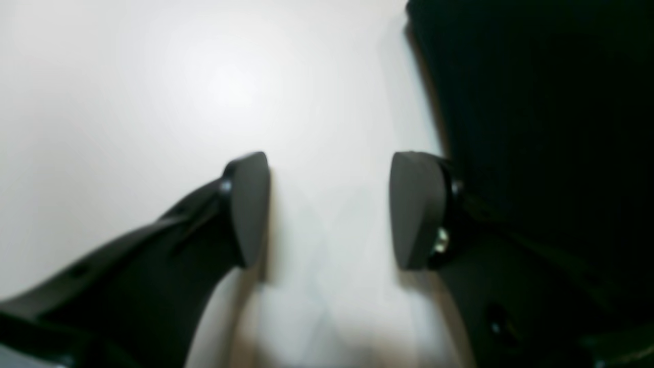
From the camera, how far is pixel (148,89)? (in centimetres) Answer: 12.0 cm.
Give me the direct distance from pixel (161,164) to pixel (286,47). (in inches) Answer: 3.0 in.
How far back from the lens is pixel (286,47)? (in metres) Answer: 0.129 m.
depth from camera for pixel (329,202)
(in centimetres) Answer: 12.3 cm.
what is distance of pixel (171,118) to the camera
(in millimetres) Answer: 119 mm.
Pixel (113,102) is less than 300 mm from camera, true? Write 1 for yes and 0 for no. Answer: 1
